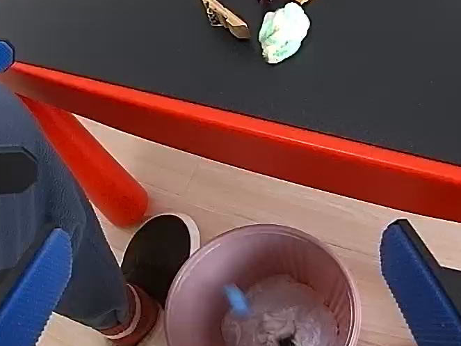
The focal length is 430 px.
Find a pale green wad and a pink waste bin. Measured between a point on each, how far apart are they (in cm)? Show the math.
Pale green wad: pixel (282, 33), depth ~ 24.2 cm
Pink waste bin: pixel (188, 289), depth ~ 46.7 cm
Offset across the image ~ 26.0 cm
Depth offset = 46.7 - 24.2 = 22.5 cm
Distance = sqrt(offset across the image**2 + depth offset**2) = sqrt(26.0**2 + 22.5**2) = 34.4 cm
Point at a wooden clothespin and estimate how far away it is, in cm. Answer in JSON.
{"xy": [221, 17], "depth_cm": 26.8}
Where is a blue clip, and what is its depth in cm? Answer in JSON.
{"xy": [236, 300], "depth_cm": 56.8}
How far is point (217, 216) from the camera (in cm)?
70.5
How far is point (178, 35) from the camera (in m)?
0.284
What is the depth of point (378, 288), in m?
0.575
